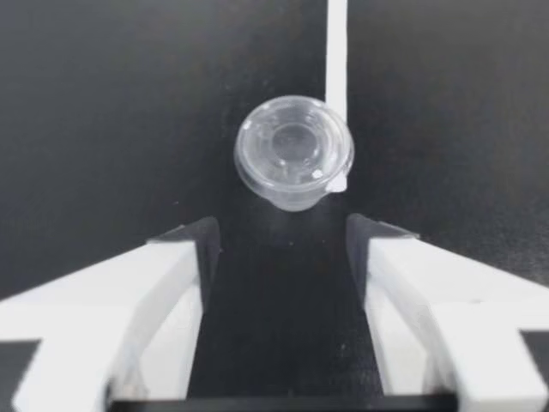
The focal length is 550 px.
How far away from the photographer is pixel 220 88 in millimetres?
262

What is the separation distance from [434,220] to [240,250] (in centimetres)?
8.1

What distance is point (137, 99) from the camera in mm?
261

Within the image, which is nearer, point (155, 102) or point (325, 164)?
point (325, 164)

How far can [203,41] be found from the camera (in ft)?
0.907

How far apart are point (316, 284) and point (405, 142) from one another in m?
0.078

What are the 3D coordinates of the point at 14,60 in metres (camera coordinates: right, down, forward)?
(-0.139, -0.071, 0.273)

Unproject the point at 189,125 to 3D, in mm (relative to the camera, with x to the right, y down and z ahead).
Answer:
(-47, -36, 253)

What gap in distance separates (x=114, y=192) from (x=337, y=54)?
125 millimetres

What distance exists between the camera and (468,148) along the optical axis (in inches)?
9.59

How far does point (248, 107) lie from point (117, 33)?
85mm

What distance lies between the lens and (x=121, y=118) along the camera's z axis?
0.838ft

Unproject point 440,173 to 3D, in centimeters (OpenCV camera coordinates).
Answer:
(6.5, -1.3, 23.8)

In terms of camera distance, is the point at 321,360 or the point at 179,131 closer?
the point at 321,360

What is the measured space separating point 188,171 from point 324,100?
72 mm

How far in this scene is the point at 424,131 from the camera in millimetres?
248

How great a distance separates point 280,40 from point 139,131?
84 millimetres

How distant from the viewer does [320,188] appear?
0.209 metres

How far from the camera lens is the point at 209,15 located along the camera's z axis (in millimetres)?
284

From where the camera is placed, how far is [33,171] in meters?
0.244

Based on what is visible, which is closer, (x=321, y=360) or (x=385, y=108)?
(x=321, y=360)
